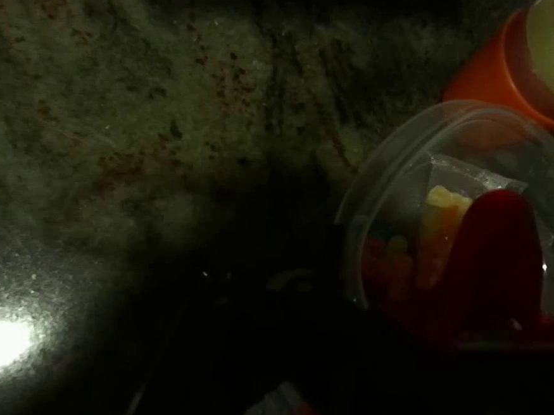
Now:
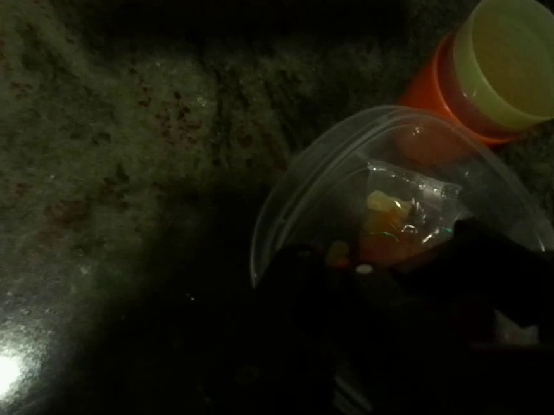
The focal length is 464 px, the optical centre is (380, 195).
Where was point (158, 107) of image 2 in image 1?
[214, 67]
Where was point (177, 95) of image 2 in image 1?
[233, 56]
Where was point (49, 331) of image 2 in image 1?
[97, 283]
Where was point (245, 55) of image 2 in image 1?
[301, 22]
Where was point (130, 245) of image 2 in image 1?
[180, 204]
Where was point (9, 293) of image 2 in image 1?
[59, 242]
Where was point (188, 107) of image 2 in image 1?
[243, 69]
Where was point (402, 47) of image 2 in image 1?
[456, 26]
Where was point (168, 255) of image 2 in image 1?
[217, 217]
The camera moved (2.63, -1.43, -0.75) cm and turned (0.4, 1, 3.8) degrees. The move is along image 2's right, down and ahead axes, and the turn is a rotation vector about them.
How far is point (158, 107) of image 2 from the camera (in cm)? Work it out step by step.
Match in image 1: (214, 67)
Lens distortion: small
Corrected for the turn = (214, 67) rotated by (-0.4, -1, -3.8) degrees = (197, 81)
Disparity in x = 197 - 158 = 39 px
Pixels from centre = 197 - 380 = -183 px
Depth = (focal length * move right - pixels from centre * move ahead) / disparity = (464 * 2.63 - (-183) * (-0.75)) / 39 = (1220.32 - 137.25) / 39 = 1083.07 / 39 = 27.8 cm
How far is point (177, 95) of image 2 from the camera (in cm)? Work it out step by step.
Match in image 1: (233, 56)
Lens distortion: small
Corrected for the turn = (233, 56) rotated by (-0.4, -1, -3.8) degrees = (216, 69)
Disparity in x = 216 - 177 = 39 px
Pixels from centre = 216 - 380 = -164 px
Depth = (focal length * move right - pixels from centre * move ahead) / disparity = (464 * 2.63 - (-164) * (-0.75)) / 39 = (1220.32 - 123) / 39 = 1097.32 / 39 = 28.1 cm
